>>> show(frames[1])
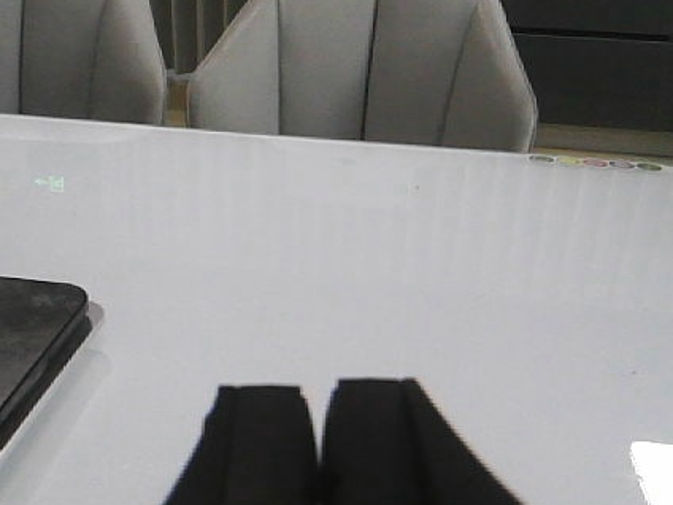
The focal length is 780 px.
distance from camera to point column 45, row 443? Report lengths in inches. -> 15 inches.
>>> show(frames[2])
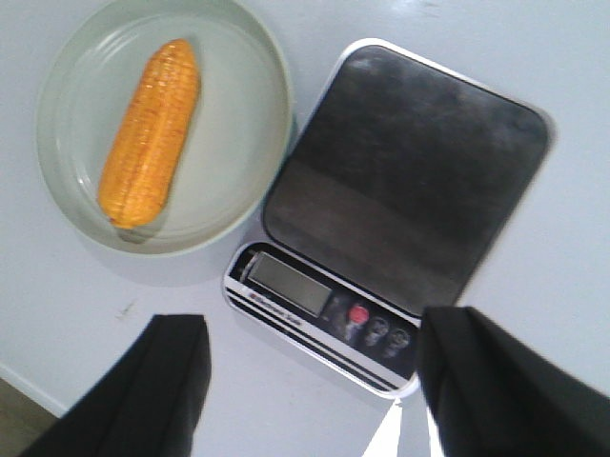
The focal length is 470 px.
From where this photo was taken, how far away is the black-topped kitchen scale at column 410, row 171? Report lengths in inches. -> 11 inches.
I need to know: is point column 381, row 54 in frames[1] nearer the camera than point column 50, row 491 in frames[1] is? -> No.
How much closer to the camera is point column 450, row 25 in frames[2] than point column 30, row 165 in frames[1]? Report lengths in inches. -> 17 inches.
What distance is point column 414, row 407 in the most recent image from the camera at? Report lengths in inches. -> 12 inches.
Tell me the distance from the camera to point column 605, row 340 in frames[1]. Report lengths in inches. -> 20 inches.
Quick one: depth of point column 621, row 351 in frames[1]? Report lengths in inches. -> 20 inches.
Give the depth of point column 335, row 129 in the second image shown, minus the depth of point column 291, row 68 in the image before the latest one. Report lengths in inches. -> -33 inches.
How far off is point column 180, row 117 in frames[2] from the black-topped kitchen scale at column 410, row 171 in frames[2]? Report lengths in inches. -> 6 inches.
